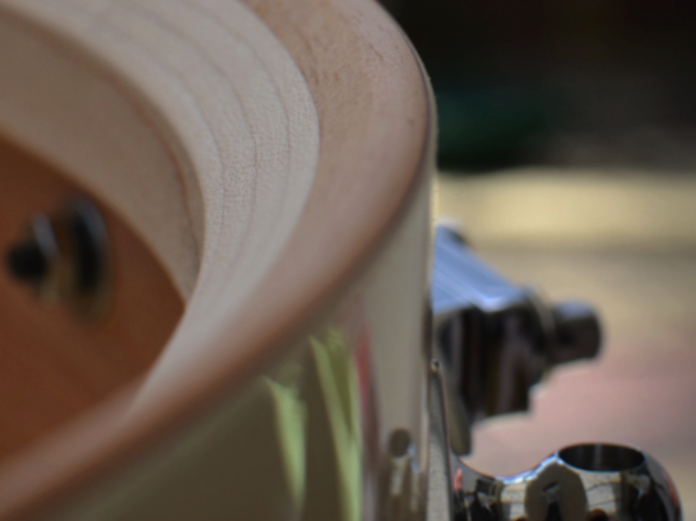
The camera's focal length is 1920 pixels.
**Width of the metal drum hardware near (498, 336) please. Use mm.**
34

